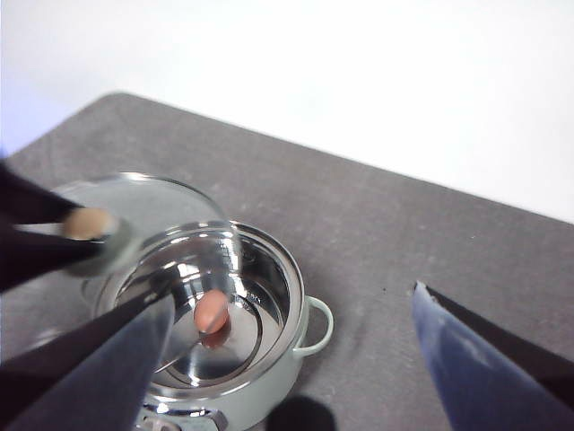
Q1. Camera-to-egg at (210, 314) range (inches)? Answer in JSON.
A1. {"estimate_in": 19.7}

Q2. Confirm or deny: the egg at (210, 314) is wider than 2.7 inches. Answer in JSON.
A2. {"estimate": false}

